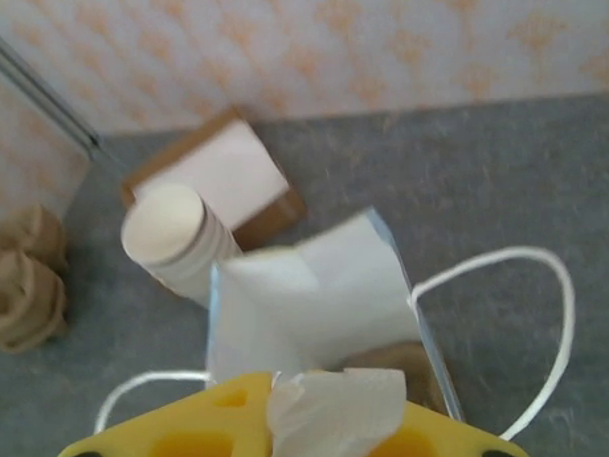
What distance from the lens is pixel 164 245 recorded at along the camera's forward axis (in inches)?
18.89

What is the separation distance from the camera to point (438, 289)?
55.1cm

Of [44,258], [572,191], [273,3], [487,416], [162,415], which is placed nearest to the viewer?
[162,415]

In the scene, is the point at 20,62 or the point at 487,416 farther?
the point at 20,62

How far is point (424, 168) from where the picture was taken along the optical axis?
63.8 cm

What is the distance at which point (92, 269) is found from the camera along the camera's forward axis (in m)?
0.767

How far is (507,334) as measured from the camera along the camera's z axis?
0.504m

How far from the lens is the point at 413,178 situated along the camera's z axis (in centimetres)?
63.7

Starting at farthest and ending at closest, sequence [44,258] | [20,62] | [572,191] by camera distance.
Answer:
[20,62], [44,258], [572,191]

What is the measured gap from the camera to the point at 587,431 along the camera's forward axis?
44.1cm

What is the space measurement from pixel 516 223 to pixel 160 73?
1.808 feet

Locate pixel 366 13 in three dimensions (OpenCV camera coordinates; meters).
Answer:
(0.072, -0.251, 0.592)

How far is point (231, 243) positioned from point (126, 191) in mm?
303

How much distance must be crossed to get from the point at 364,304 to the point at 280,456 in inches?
13.10

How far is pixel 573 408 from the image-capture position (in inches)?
17.83

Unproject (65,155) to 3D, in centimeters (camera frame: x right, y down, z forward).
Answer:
(-45.2, -13.8, 95.7)

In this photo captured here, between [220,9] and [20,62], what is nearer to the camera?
[220,9]

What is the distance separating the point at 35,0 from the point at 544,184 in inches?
28.30

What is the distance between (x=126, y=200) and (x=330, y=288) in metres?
0.491

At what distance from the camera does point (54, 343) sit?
2.357ft

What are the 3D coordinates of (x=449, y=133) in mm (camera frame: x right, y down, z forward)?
(183, -121, 652)

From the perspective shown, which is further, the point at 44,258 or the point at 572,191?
the point at 44,258

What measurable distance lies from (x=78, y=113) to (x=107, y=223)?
0.862 feet
